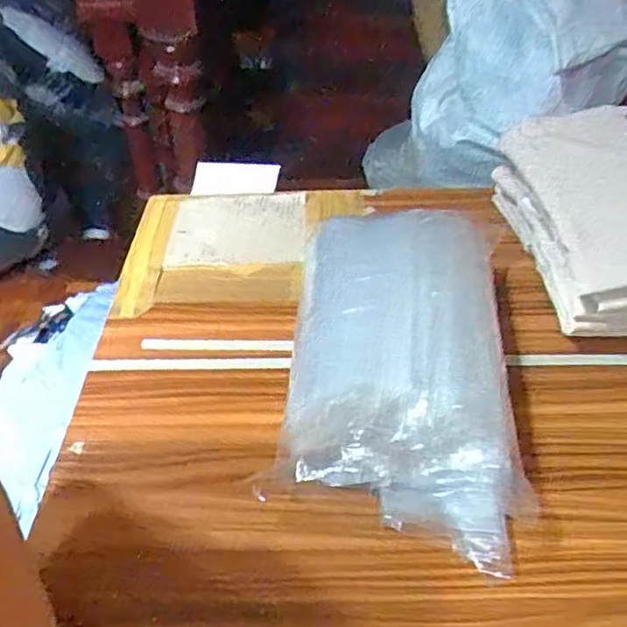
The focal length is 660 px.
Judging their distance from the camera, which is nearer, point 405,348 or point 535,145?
point 405,348

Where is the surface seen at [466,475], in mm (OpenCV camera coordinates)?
(111, 118, 479)

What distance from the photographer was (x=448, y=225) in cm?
61.8

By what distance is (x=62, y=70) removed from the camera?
7.667 feet

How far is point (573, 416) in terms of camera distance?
1.814 ft

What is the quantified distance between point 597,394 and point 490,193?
0.32m

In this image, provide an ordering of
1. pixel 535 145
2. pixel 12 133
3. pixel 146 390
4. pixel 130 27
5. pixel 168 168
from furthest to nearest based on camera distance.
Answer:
1. pixel 168 168
2. pixel 12 133
3. pixel 130 27
4. pixel 535 145
5. pixel 146 390

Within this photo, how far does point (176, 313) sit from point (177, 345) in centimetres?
4.4

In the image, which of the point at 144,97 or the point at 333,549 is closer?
the point at 333,549

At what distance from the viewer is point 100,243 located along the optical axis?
6.949 feet

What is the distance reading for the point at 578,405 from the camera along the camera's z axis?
22.05 inches

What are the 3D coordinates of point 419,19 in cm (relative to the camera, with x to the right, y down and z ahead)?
(29.3, -81.6, 182.6)

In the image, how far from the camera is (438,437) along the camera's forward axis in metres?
0.46

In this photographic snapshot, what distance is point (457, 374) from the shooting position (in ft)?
1.55

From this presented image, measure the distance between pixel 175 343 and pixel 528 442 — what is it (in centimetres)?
33.0

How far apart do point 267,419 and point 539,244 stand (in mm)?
318

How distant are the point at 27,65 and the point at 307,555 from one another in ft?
8.09

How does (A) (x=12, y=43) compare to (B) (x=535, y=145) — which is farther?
(A) (x=12, y=43)

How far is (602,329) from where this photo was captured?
1.913 feet

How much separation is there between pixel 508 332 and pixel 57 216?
183.3cm

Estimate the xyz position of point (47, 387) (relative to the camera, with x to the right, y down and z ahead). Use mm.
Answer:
(-407, 113, 1007)

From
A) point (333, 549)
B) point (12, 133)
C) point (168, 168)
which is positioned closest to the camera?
point (333, 549)

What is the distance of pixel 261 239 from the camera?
73.7 centimetres
